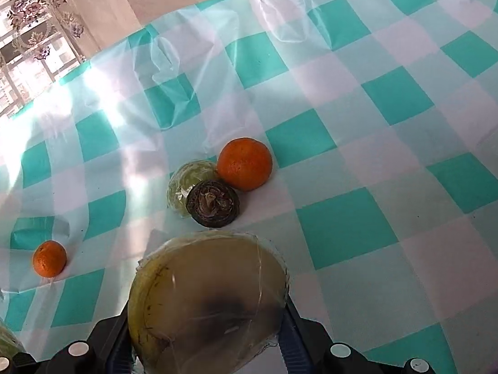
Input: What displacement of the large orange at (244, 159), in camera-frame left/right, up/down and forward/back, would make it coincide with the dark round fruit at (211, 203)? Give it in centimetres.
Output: left: 2.5 cm, down: 3.5 cm and back: 1.2 cm
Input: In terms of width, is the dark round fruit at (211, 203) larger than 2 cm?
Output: yes
